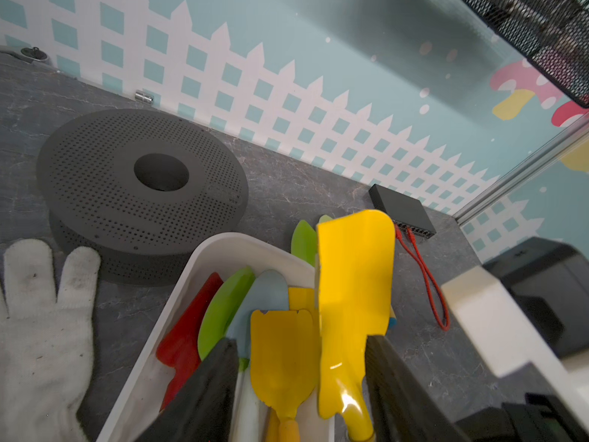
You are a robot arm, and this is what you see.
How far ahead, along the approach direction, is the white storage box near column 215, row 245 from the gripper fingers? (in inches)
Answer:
5.9 in
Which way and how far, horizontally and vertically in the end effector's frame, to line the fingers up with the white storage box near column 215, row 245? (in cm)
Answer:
Left by 8.4 cm, down by 5.8 cm
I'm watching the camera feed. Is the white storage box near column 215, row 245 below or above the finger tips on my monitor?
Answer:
Above
